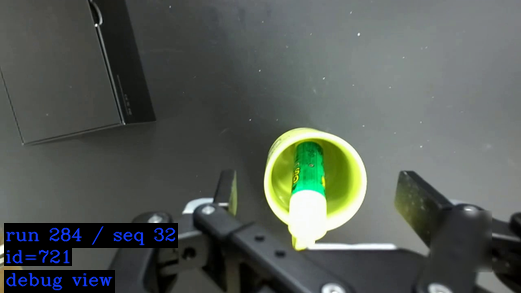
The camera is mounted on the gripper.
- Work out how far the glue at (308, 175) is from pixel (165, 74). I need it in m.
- 0.200 m
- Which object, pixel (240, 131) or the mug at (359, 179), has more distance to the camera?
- Pixel (240, 131)
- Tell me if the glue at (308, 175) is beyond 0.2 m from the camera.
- Yes
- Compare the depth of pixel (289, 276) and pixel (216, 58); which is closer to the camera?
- Pixel (289, 276)
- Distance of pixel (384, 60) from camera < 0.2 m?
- No
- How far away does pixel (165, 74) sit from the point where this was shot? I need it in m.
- 0.340 m
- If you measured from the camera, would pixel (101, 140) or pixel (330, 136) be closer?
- Pixel (330, 136)
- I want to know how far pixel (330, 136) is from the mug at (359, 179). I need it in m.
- 0.047 m
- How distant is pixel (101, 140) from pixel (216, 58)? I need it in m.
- 0.167 m
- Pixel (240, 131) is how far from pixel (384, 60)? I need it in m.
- 0.179 m
